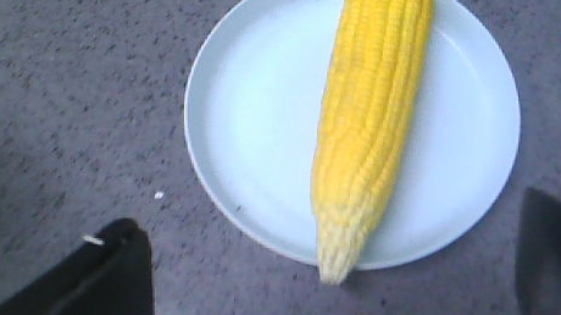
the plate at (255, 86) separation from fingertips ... 244mm
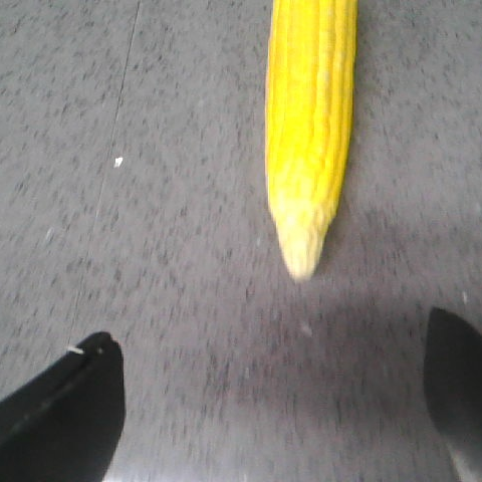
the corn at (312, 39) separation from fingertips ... 203mm
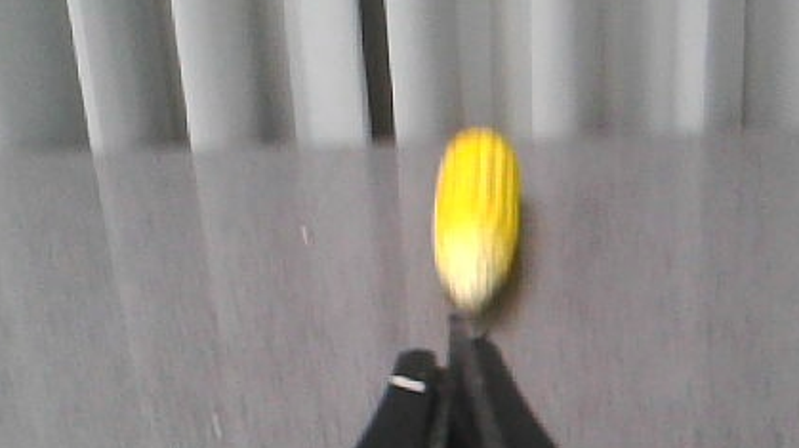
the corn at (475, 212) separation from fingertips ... 373mm
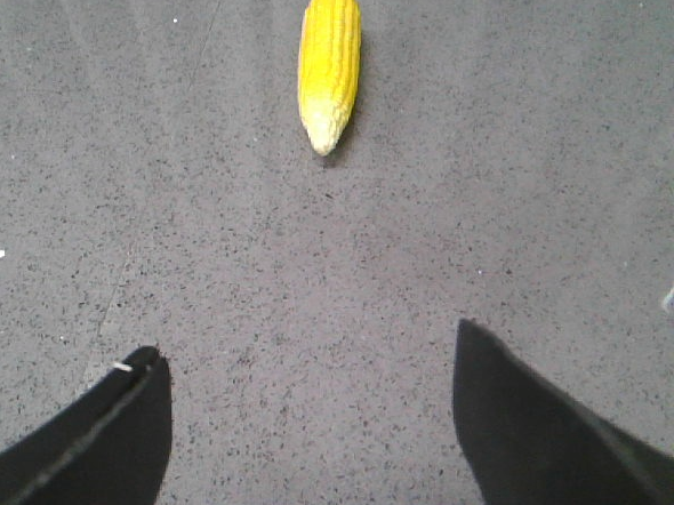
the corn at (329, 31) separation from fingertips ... 378mm
